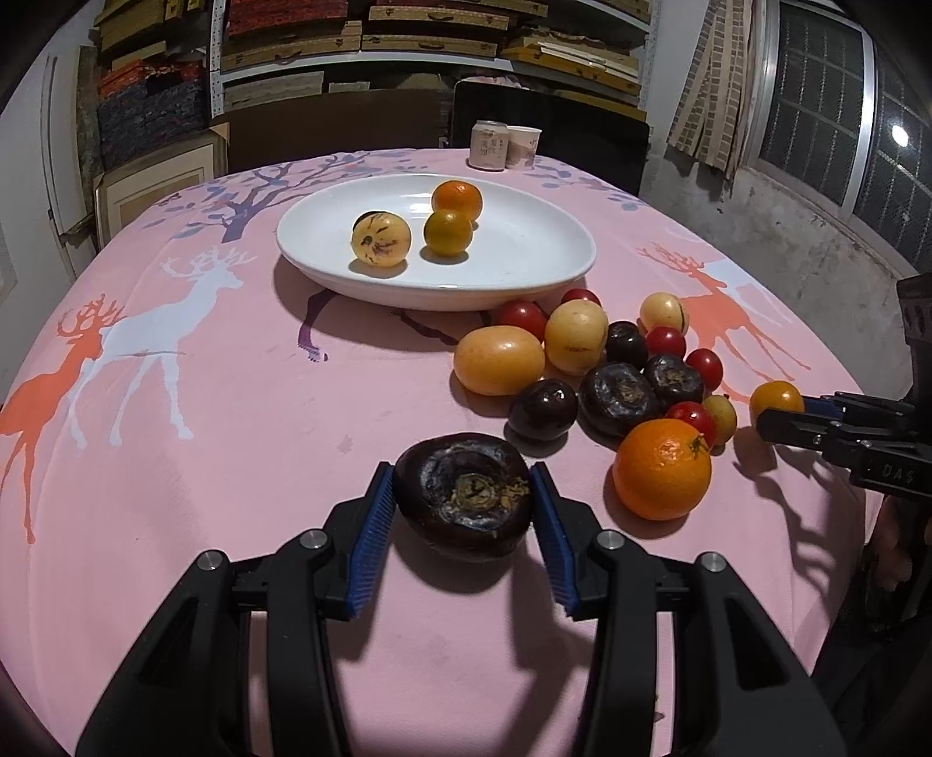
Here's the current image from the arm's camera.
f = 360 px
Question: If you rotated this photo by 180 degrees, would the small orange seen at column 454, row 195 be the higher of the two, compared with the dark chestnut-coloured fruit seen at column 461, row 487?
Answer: No.

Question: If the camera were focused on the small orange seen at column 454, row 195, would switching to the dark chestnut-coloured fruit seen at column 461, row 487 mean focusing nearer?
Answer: Yes.

